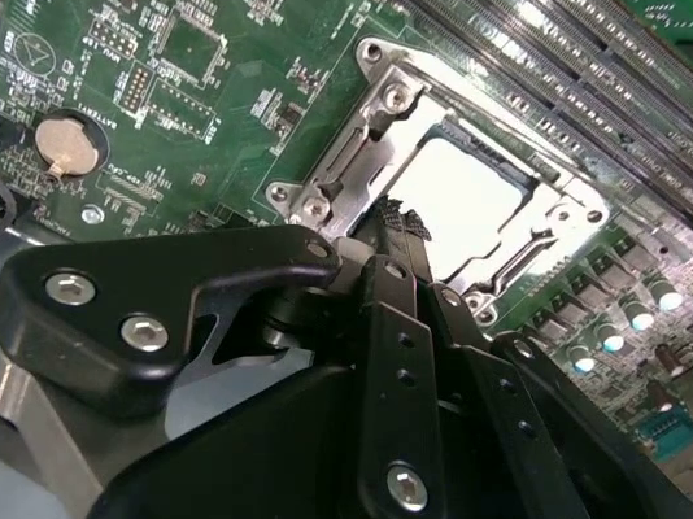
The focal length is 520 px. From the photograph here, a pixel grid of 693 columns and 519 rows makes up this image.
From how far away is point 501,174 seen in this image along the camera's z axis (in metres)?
0.16

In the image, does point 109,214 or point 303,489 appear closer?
point 303,489

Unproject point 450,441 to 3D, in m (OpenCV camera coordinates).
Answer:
(0.017, 0.030, 0.083)

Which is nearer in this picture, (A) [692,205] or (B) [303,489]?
(B) [303,489]

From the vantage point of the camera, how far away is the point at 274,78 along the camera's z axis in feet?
0.52

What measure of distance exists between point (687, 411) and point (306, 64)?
212mm

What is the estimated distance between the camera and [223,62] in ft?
0.51

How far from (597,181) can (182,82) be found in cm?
13.7

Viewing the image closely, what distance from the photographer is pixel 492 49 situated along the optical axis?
0.482ft

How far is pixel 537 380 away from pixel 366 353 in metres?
0.04

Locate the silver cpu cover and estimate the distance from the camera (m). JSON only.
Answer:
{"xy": [371, 110], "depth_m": 0.156}

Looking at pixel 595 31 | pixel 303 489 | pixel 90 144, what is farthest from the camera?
pixel 90 144

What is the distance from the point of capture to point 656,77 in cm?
14.8

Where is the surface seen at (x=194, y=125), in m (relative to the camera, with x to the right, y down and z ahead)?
(-0.049, -0.043, 0.167)

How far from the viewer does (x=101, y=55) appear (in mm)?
156

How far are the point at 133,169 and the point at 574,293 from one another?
0.16 m

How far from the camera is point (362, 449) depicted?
65 millimetres

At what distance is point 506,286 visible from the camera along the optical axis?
0.620ft
